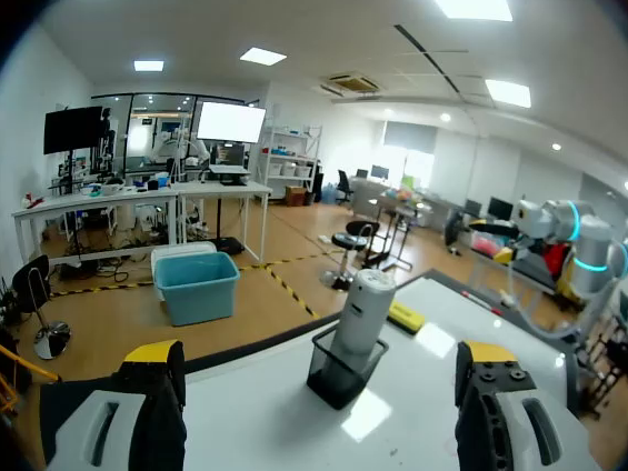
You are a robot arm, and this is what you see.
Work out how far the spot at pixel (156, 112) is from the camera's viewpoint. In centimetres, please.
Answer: approx. 390.5 centimetres
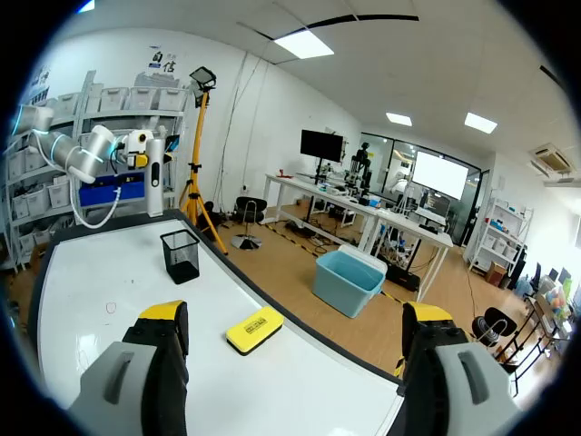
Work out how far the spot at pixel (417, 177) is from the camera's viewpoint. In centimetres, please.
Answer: approx. 171.6 centimetres
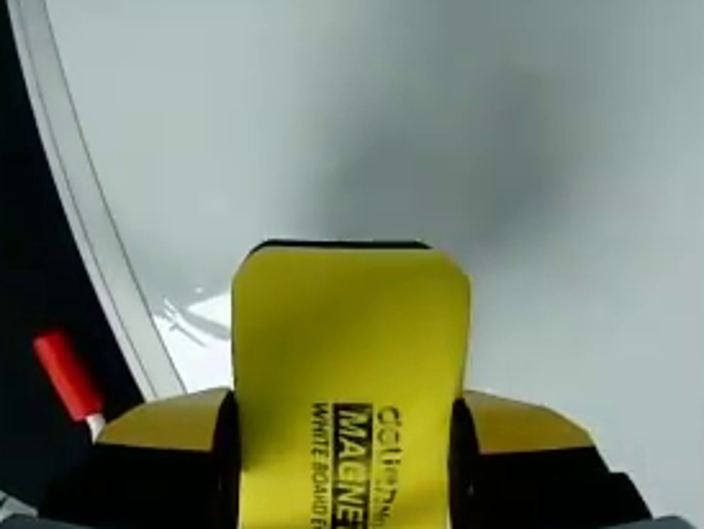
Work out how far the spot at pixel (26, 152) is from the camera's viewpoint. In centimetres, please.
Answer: approx. 18.9 centimetres
